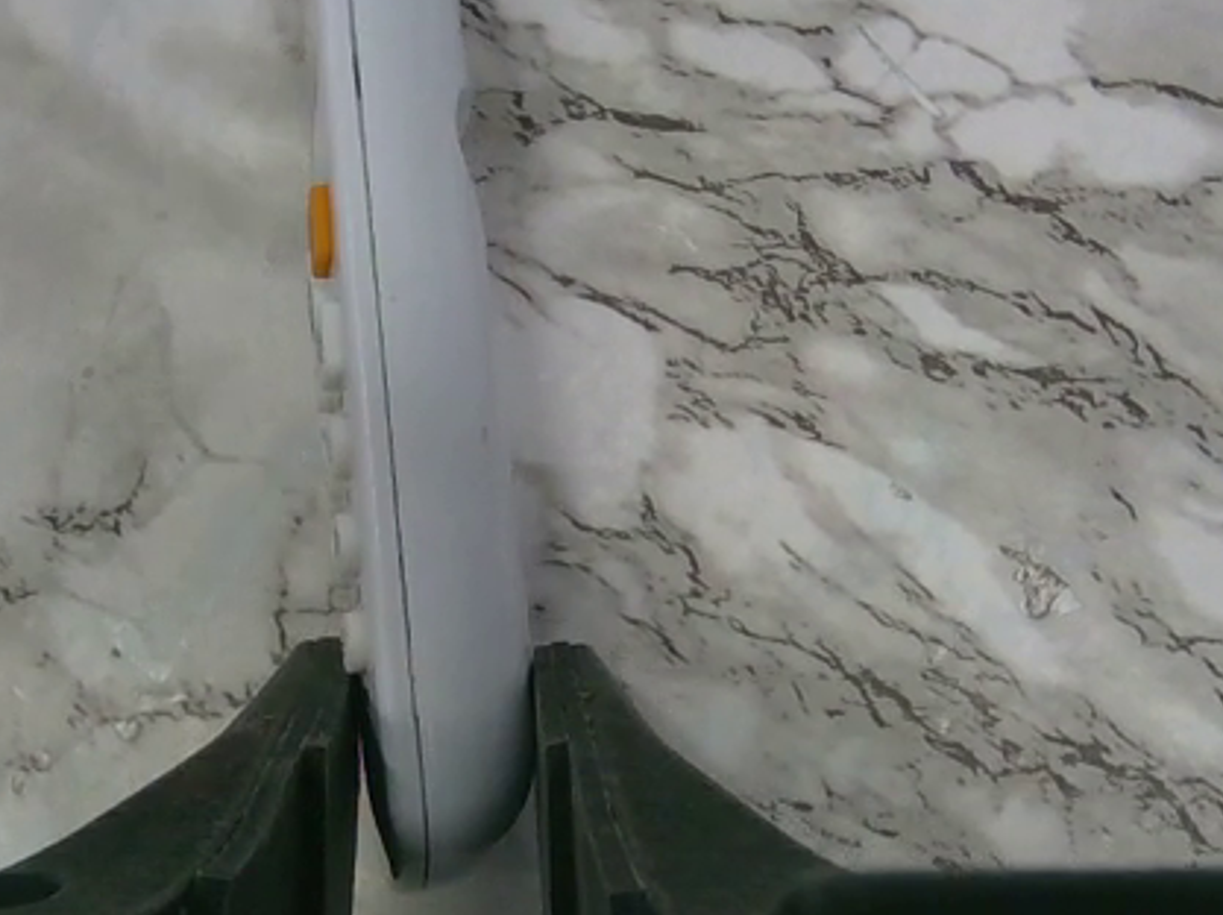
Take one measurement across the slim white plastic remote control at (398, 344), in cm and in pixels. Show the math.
True size ≈ 2.0 cm
Opposite edges: (319, 353), (491, 335)
Size in the image = √((491 − 319)² + (353 − 335)²) = 173 px
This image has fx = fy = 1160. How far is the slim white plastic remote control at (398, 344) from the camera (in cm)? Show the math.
Distance = focal length × true size ÷ size in the image = 1160 × 2.0 ÷ 173 = 13.4 cm
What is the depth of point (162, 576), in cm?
17.4
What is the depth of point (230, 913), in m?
0.071
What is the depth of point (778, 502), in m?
0.159
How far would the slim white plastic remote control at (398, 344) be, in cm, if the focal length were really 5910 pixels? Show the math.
Distance = focal length × true size ÷ size in the image = 5910 × 2.0 ÷ 173 = 68.3 cm
